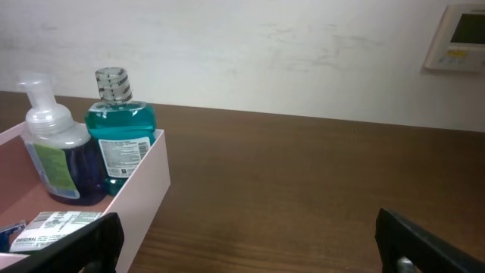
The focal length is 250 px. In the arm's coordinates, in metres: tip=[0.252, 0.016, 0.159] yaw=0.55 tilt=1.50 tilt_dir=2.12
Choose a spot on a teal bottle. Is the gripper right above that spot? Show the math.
Teal bottle: at (120, 120)
Going straight down, the gripper lands: below the picture
Error right in the picture: about -0.136 m
Error up in the picture: about 0.186 m
Picture right, in the arm's axes = (cos(yaw), sin(yaw)) = (cos(0.55), sin(0.55)) = (0.853, 0.523)
Picture up, in the arm's axes = (-sin(yaw), cos(yaw)) = (-0.523, 0.853)
Move = error right * picture right + error up * picture up = -0.136 * (0.853, 0.523) + 0.186 * (-0.523, 0.853) = (-0.213, 0.088) m
Goal = tip + move = (0.252, 0.016) + (-0.213, 0.088) = (0.039, 0.104) m
Distance to move = sqrt((-0.213)^2 + 0.088^2) = 0.230 m
Lined up (within 0.02 m)? 0.230 >= 0.02, so no
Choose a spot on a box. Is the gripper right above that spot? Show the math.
Box: at (26, 200)
Going straight down, the gripper lands: below the picture
Error right in the picture: about -0.282 m
Error up in the picture: about 0.179 m
Picture right, in the arm's axes = (cos(yaw), sin(yaw)) = (cos(0.55), sin(0.55)) = (0.853, 0.523)
Picture up, in the arm's axes = (-sin(yaw), cos(yaw)) = (-0.523, 0.853)
Move = error right * picture right + error up * picture up = -0.282 * (0.853, 0.523) + 0.179 * (-0.523, 0.853) = (-0.334, 0.005) m
Goal = tip + move = (0.252, 0.016) + (-0.334, 0.005) = (-0.082, 0.021) m
Distance to move = sqrt((-0.334)^2 + 0.005^2) = 0.334 m
Lined up (within 0.02 m)? 0.334 >= 0.02, so no
